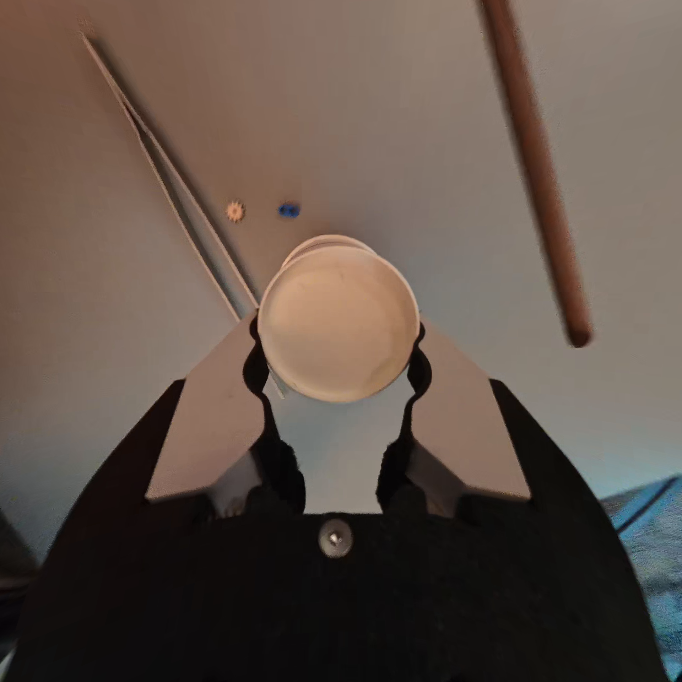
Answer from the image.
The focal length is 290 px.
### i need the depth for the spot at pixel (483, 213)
Approximately 22.1 centimeters.

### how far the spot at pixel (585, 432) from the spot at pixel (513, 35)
Approximately 31.3 centimeters.

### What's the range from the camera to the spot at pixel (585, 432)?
Approximately 25.5 centimeters.

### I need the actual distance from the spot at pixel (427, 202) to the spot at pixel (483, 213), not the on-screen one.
Approximately 4.4 centimeters.

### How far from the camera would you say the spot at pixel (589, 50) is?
Approximately 19.5 centimeters.

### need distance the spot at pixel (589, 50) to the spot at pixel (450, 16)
Approximately 9.8 centimeters.

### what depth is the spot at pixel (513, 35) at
Approximately 19.5 centimeters.

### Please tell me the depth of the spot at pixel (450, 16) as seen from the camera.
Approximately 19.4 centimeters.

